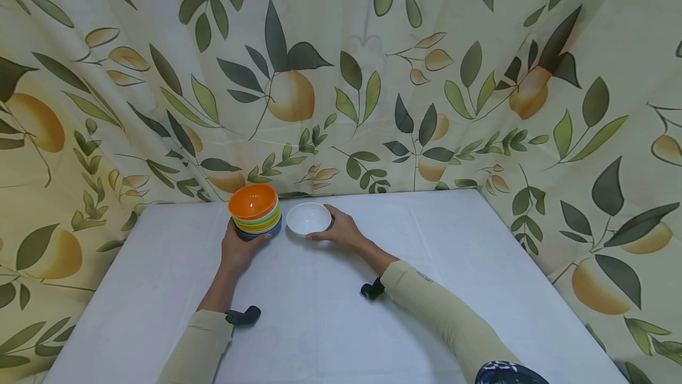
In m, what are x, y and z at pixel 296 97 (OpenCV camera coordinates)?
(-0.068, -0.214, 0.517)

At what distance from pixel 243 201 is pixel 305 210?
6.04 inches

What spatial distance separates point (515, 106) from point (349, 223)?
0.494 m

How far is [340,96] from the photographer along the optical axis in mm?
527

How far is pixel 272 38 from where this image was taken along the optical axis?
0.426 meters

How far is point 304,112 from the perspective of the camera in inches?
21.53

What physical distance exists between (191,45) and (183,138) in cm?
23.1

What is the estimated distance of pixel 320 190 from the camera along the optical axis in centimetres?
74.3

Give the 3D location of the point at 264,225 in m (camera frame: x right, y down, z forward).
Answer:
(-0.154, 0.086, 0.600)

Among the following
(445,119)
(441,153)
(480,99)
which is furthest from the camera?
(441,153)

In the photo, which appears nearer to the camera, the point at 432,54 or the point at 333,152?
the point at 432,54

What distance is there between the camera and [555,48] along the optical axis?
49.9 centimetres

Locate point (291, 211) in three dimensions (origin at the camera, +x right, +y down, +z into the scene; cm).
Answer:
(-9.9, 5.5, 64.7)

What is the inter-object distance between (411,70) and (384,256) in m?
0.412

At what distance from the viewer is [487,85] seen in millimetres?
525

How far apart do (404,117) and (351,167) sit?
7.39 inches

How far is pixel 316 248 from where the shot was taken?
2.095 ft

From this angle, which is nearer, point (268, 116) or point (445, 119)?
point (268, 116)

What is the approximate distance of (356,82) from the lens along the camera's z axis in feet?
1.663

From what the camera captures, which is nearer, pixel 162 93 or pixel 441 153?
pixel 162 93

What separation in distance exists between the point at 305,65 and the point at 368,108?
0.558 feet

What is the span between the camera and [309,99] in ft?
1.734

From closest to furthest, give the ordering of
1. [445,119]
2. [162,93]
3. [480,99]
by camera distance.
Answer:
[162,93] → [480,99] → [445,119]
